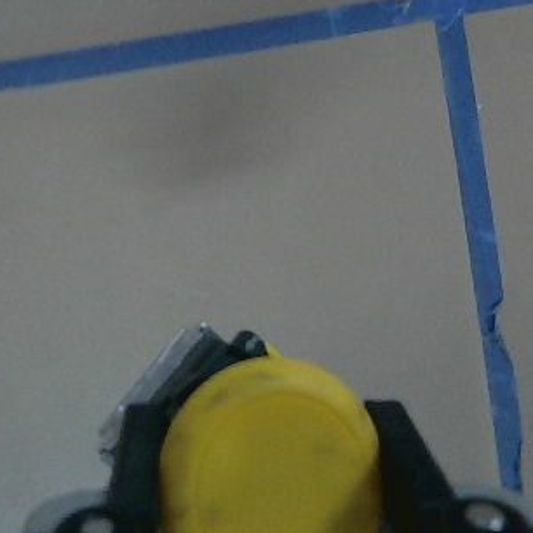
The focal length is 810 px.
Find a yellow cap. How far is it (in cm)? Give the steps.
Position in the image: (272, 492)
Edges: (161, 467), (377, 467)
Apparent size = 377 - 161 = 216 px
Physical size: about 3.6 cm
Distance from the camera = focal length * physical size / apparent size = 810 * 3.6 / 216 = 13.5 cm
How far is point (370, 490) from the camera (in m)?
0.135
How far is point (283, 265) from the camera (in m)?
0.284
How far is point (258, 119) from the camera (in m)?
0.279
